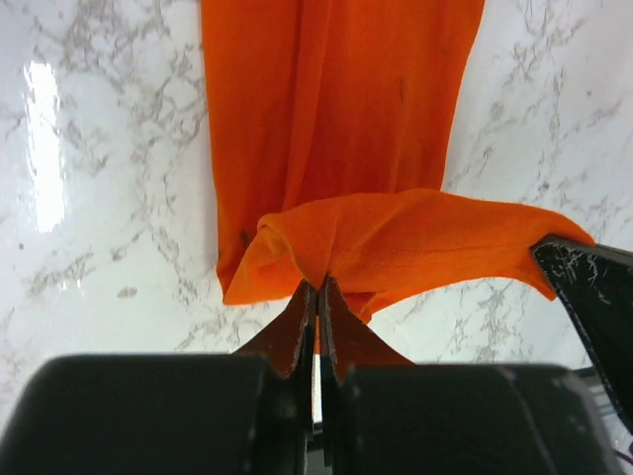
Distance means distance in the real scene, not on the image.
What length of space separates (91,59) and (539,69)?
295 mm

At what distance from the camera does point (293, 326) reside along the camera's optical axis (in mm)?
95

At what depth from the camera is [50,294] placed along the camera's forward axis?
218 mm

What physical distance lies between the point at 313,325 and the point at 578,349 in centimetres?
50.5

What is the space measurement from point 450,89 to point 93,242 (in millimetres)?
238

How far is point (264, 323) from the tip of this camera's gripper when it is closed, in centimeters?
14.4

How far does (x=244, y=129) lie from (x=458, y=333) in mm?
278

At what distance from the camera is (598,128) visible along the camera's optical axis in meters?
0.34

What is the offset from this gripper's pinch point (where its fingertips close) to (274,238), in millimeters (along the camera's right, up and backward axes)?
(-18, 19, -15)

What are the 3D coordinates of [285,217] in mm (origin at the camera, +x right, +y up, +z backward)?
(-15, 9, -155)

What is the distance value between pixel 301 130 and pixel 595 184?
30.6 centimetres

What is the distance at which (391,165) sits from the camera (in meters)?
0.26

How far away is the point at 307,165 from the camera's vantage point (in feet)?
0.77

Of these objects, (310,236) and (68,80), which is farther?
(68,80)

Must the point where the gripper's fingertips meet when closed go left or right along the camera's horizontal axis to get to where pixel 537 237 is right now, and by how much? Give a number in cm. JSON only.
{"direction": "right", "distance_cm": 10.0}

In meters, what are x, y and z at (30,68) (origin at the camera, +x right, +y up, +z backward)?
(-0.135, 0.079, -0.178)

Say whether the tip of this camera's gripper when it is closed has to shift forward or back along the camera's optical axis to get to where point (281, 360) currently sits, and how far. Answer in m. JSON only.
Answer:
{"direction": "back", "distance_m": 0.075}

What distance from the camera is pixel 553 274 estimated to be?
0.17 meters

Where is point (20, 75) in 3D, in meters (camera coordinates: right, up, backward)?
(-0.139, 0.075, -0.177)

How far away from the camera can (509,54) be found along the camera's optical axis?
27.3 cm

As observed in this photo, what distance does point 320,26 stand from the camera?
20.5cm

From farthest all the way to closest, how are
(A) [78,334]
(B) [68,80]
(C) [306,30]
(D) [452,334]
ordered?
(D) [452,334]
(A) [78,334]
(C) [306,30]
(B) [68,80]

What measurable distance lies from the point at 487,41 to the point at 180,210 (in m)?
0.23

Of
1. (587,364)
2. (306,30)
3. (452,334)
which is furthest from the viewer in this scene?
(587,364)

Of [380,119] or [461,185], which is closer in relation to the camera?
[380,119]

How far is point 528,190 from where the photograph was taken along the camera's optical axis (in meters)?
0.33

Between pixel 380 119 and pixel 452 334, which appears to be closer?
pixel 380 119
